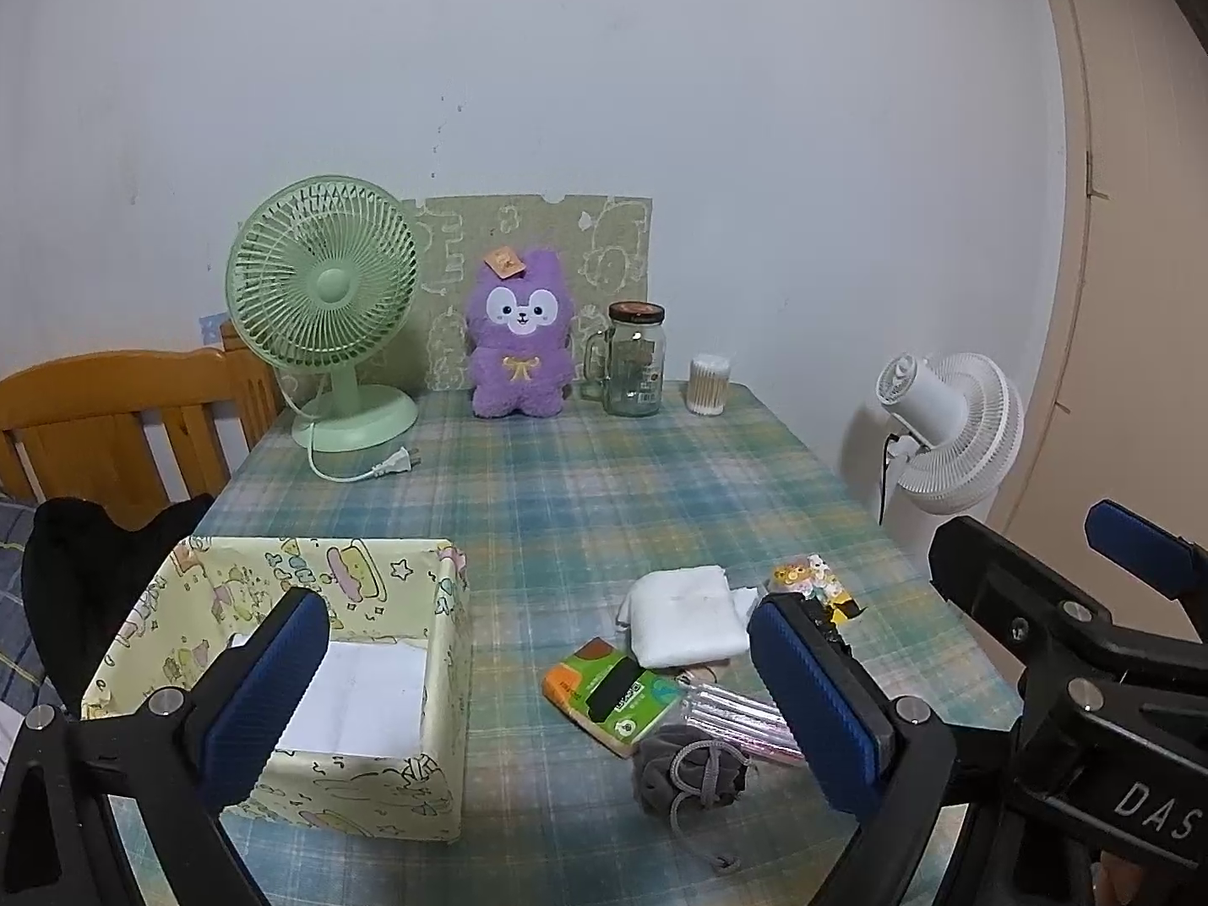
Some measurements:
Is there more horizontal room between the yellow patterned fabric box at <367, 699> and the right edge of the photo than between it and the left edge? Yes
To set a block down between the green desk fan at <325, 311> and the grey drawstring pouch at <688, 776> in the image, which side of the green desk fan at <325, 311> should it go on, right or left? Right
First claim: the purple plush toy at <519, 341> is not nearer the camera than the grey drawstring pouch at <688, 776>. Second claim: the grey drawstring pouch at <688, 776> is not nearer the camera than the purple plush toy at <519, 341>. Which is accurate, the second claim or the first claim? The first claim
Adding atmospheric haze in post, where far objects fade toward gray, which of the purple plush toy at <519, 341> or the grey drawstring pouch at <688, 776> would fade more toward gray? The purple plush toy
